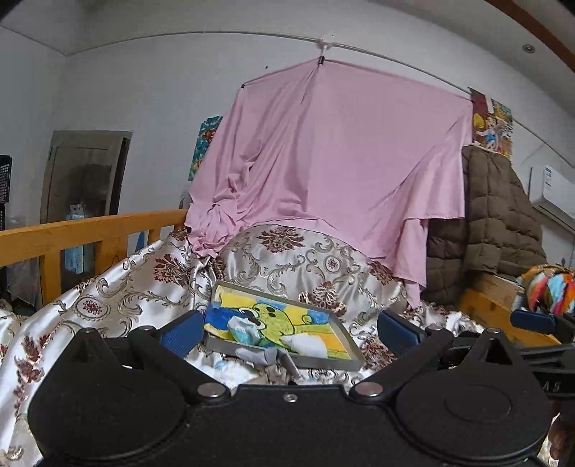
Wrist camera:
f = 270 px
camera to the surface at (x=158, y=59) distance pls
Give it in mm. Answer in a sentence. By my estimate, the surface at (x=158, y=59) is 1191 millimeters from the camera.
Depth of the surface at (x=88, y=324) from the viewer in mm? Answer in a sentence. The surface at (x=88, y=324) is at a depth of 315 millimeters.
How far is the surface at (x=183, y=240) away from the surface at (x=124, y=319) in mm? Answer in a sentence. The surface at (x=183, y=240) and the surface at (x=124, y=319) sit about 501 millimeters from each other.
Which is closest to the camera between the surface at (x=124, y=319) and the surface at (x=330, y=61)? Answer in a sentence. Out of the surface at (x=124, y=319) and the surface at (x=330, y=61), closest to the camera is the surface at (x=124, y=319).
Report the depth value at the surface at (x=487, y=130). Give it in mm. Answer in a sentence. The surface at (x=487, y=130) sits 1123 millimeters from the camera.
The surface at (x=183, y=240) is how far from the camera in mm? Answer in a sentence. The camera sees the surface at (x=183, y=240) at a depth of 833 millimeters.
